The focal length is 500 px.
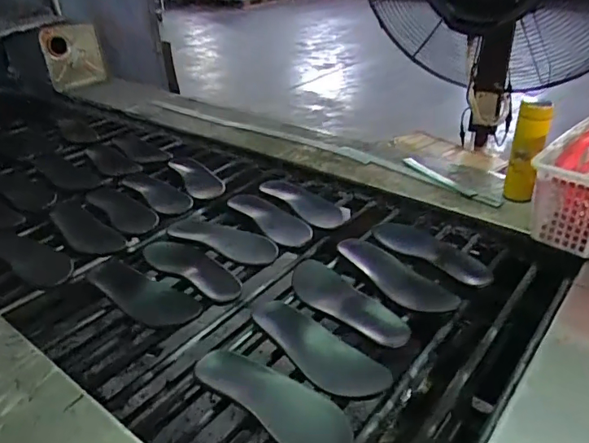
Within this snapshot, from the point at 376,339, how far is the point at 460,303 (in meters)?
0.187

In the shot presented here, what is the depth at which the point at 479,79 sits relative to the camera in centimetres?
142.8

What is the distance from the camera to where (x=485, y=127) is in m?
1.474

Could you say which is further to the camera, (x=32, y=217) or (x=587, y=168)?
(x=32, y=217)

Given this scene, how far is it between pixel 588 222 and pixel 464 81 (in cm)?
83.5

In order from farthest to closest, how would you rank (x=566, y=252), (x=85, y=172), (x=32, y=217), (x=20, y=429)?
(x=85, y=172) → (x=32, y=217) → (x=566, y=252) → (x=20, y=429)

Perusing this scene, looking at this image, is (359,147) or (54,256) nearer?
(54,256)

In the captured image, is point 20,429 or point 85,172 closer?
point 20,429

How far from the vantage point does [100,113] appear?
1.834 metres

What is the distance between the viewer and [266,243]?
1.058 m

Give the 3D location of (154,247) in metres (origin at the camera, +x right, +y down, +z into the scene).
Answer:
(-0.295, 0.056, 1.053)

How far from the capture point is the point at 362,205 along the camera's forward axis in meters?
1.217

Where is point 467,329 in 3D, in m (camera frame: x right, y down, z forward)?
(0.383, 0.239, 1.111)

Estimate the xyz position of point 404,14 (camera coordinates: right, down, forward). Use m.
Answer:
(0.252, -0.474, 1.147)

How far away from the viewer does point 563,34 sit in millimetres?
1464

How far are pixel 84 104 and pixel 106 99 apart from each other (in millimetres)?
132

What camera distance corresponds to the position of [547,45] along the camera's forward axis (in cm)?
141.6

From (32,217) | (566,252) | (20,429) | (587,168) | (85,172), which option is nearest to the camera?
(20,429)

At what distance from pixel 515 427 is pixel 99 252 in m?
0.846

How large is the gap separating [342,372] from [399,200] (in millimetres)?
540

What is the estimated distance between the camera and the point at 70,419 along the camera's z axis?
682 mm

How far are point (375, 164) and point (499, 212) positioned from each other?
0.337m

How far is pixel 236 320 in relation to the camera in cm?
90.0
